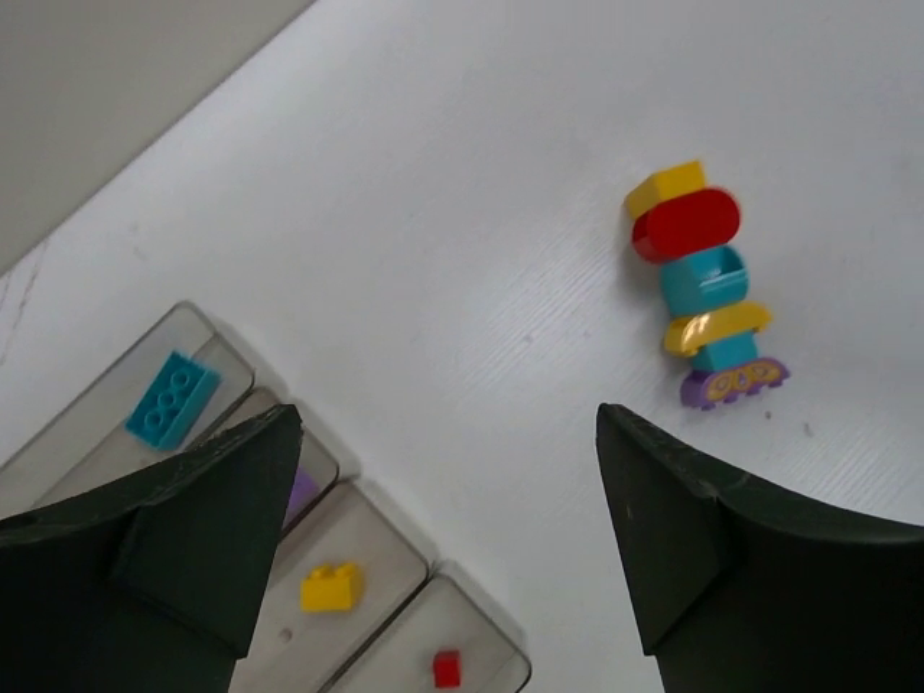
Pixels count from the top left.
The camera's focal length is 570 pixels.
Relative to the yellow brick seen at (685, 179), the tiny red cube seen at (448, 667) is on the left in the image.
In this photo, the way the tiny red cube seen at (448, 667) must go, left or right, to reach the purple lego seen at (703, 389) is right.
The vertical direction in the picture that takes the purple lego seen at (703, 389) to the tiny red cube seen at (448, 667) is down.
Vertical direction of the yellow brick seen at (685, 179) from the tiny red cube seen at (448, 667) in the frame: up
